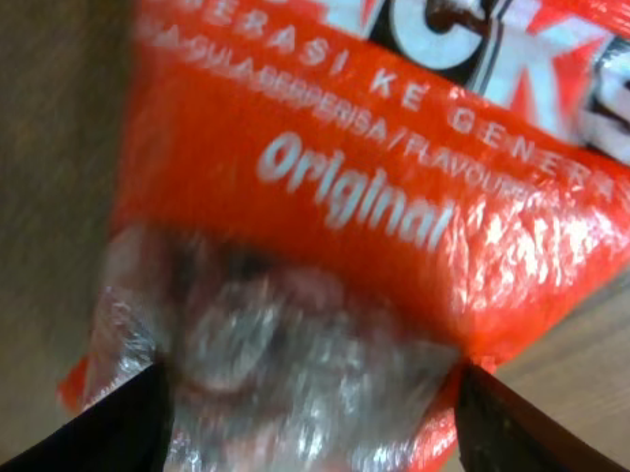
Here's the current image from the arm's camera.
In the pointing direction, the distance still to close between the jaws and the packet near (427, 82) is 1.8 cm.
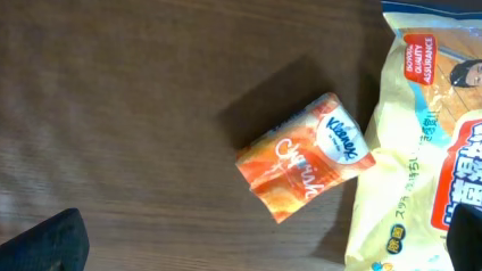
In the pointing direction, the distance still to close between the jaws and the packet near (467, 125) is 11.7 cm.
